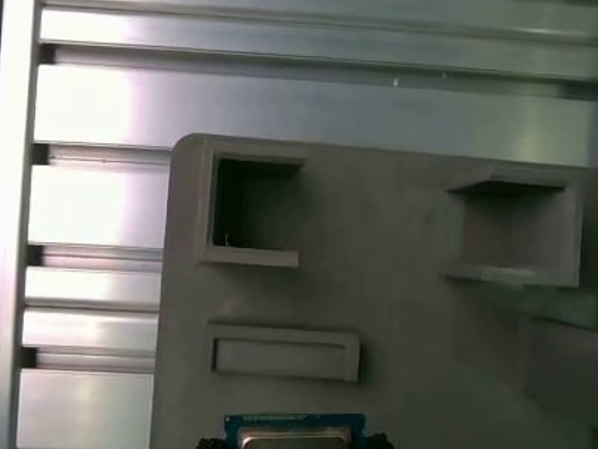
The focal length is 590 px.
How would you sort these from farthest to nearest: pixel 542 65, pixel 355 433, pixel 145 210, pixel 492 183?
1. pixel 542 65
2. pixel 145 210
3. pixel 492 183
4. pixel 355 433

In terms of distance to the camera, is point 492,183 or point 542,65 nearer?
point 492,183

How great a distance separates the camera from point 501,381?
234 millimetres

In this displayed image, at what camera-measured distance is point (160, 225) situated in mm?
226

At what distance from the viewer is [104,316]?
22.4 cm

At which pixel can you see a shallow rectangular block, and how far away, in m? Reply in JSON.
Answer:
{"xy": [284, 355], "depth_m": 0.215}

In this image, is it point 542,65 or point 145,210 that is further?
point 542,65

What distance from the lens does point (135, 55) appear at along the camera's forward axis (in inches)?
9.04

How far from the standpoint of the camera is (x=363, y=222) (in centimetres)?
22.9

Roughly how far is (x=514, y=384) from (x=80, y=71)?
0.211m

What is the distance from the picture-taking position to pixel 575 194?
199 millimetres

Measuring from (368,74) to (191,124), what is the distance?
0.074m

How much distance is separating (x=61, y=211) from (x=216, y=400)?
9.5 cm

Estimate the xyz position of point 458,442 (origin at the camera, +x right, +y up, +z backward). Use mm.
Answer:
(62, -85, -231)

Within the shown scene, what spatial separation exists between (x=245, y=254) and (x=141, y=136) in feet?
0.247

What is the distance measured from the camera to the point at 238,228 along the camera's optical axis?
0.223m

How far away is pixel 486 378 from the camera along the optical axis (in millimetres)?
233

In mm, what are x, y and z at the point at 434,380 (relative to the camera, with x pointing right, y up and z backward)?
(53, -61, -231)
